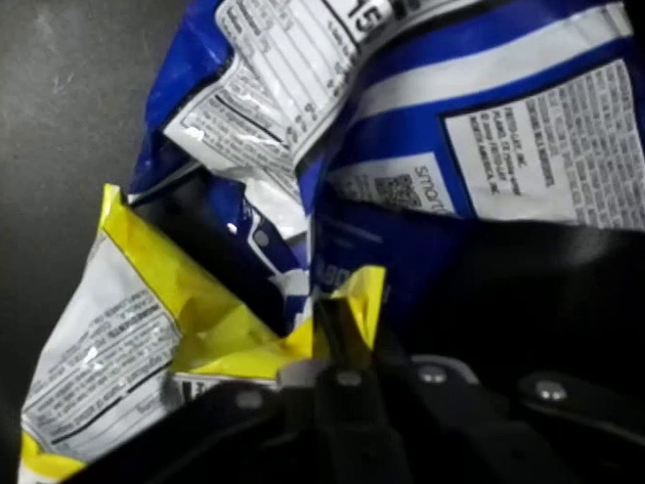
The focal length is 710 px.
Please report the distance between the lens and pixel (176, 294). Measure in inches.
7.1 inches

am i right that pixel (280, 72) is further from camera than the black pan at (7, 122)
No

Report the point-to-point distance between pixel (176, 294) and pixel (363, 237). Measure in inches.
2.0 inches

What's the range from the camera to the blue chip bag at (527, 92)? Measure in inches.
6.7 inches

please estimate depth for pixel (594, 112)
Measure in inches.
6.8 inches

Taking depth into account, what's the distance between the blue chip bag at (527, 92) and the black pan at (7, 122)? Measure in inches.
6.6 inches

